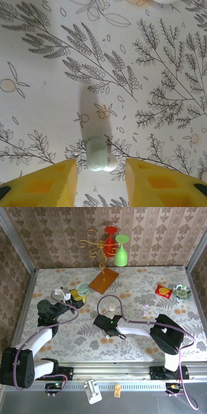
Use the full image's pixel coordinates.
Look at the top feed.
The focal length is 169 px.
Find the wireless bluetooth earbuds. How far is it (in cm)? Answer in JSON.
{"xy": [97, 160], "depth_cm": 11.6}
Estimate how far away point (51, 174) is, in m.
0.074
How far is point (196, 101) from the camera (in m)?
0.154
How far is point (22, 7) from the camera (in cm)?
10.0
